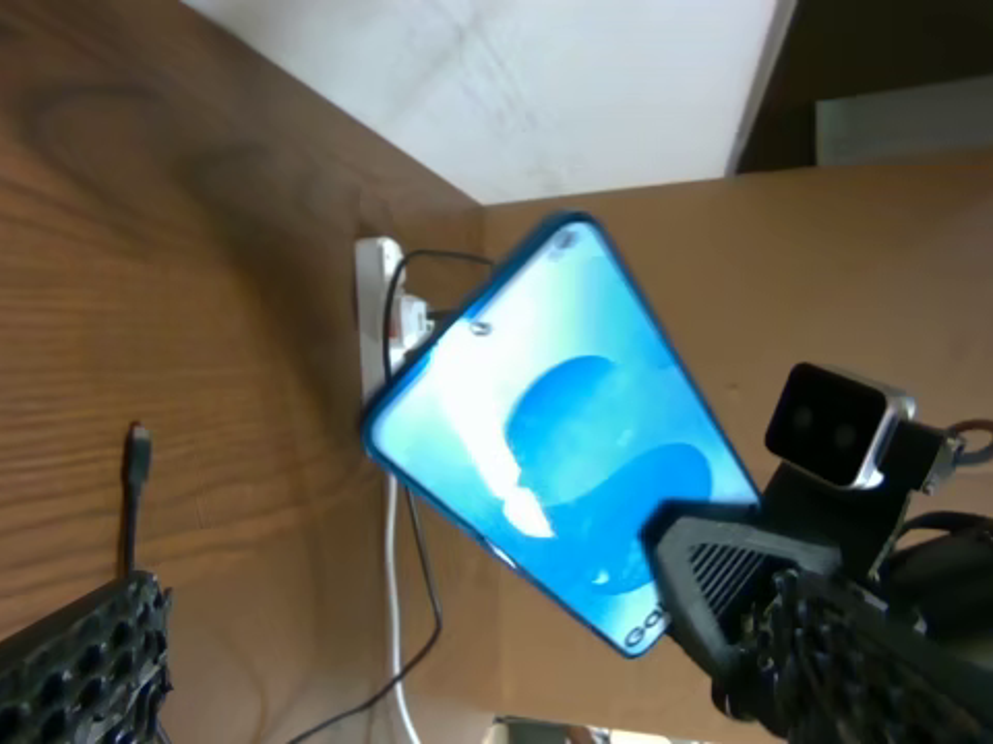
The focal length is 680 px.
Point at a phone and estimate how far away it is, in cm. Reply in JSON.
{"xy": [538, 422], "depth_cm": 16.8}
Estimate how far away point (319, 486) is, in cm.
55.1
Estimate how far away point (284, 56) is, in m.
0.50
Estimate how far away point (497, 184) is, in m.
0.93
